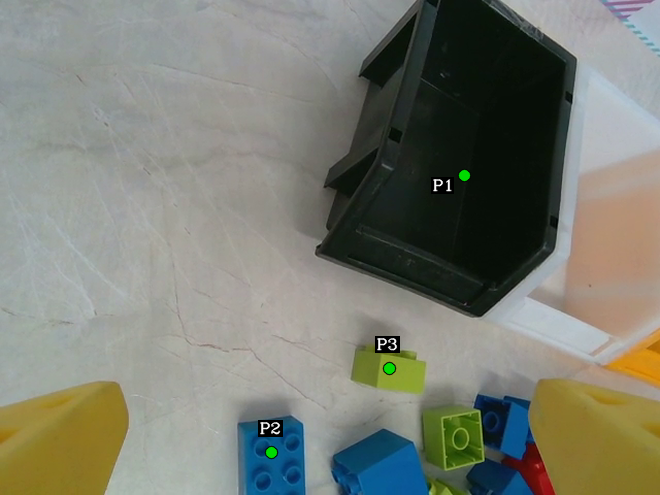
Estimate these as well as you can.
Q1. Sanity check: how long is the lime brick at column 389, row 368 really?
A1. 4.4 cm.

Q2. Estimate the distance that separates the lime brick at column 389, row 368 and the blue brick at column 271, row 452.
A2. 7.7 cm.

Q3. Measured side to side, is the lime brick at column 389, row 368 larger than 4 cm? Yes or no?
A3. No.

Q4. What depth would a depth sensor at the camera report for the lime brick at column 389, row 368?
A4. 22.9 cm.

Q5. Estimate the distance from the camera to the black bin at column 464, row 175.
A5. 31.2 cm.

